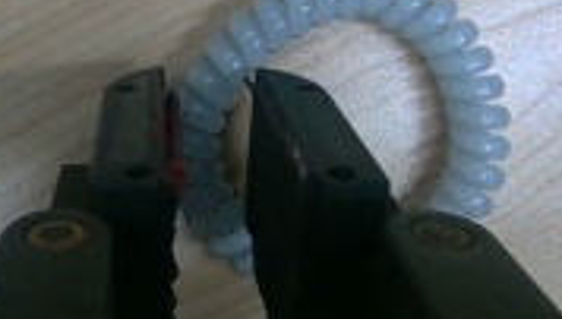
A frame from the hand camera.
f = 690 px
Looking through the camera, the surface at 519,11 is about 0.121 meters away.
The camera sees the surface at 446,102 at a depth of 0.116 meters.
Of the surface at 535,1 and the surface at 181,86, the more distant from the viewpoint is the surface at 535,1.
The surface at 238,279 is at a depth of 0.118 meters.
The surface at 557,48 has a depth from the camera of 0.124 meters.
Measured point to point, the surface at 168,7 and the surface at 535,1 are 0.060 meters apart.
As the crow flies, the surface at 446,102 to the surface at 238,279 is 0.044 meters.
